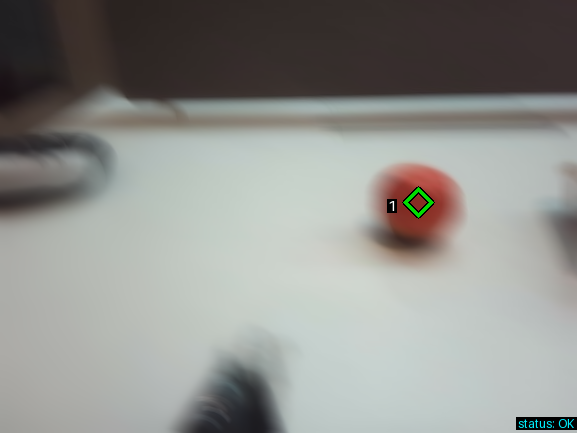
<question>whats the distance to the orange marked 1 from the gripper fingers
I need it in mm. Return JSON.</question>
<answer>{"value_mm": 333}</answer>
